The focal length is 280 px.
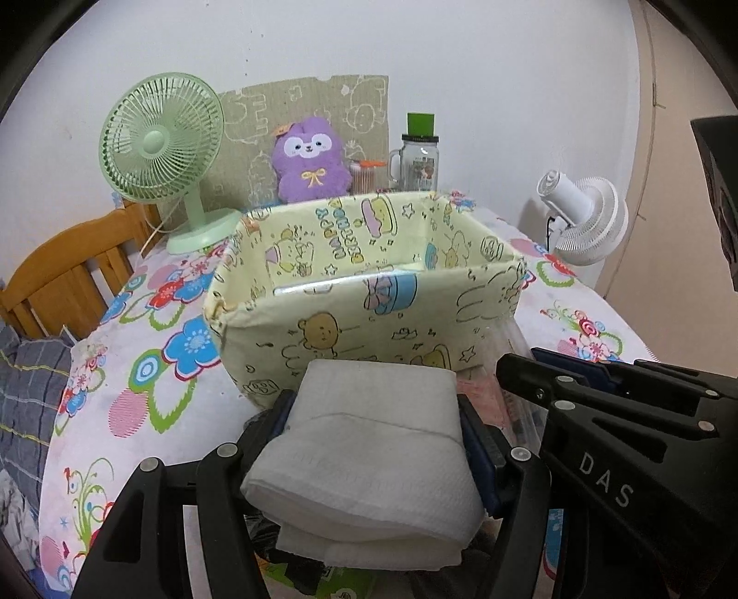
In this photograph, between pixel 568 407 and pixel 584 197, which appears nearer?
pixel 568 407

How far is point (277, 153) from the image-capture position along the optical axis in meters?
0.45

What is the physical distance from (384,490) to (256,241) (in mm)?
241

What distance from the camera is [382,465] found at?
6.8 cm

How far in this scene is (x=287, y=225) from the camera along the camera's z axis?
24.6cm

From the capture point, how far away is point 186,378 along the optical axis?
8.45 inches

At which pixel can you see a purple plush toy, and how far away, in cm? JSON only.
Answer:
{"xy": [309, 161], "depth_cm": 44.4}

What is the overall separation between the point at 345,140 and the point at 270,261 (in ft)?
1.41

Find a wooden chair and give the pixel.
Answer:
[60, 272]

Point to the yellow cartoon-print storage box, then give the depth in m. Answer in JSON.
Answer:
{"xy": [369, 295], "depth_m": 0.139}

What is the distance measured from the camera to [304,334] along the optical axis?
0.466ft

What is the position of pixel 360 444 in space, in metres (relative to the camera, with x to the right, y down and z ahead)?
(-0.003, 0.034, 0.074)

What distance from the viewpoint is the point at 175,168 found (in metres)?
0.30

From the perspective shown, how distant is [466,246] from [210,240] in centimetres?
42.3

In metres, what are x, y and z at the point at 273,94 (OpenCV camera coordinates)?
(-0.203, -0.470, 0.419)

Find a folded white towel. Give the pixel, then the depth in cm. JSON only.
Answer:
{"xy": [369, 461], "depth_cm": 6.9}

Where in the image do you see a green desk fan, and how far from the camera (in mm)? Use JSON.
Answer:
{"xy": [162, 152], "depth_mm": 265}

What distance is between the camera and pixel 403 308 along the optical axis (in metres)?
0.15

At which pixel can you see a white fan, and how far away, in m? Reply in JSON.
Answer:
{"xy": [581, 217], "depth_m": 0.571}

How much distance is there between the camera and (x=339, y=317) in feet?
0.47

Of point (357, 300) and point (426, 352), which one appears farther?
point (426, 352)

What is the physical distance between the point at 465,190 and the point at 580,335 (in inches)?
22.29

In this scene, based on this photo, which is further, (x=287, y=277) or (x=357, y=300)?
(x=287, y=277)
